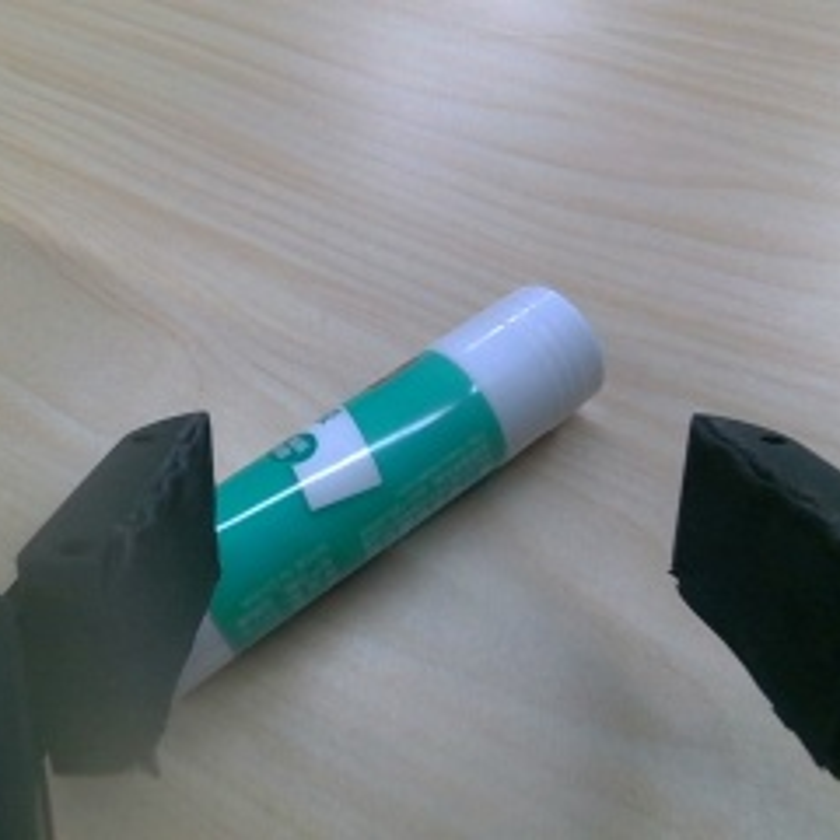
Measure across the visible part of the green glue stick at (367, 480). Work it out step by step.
Real size ≈ 2.4 cm
Edge pixels: (323, 418), (405, 532)
Size in pixels = sqrt((405 - 323)^2 + (532 - 418)^2) = 140 px
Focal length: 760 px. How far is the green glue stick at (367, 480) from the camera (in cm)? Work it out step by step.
Depth = focal length * real size / size in pixels = 760 * 2.4 / 140 = 13.0 cm
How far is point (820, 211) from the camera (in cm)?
18.7
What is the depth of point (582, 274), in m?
0.179
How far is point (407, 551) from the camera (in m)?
0.141
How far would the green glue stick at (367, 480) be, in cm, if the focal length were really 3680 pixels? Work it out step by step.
Depth = focal length * real size / size in pixels = 3680 * 2.4 / 140 = 63.1 cm
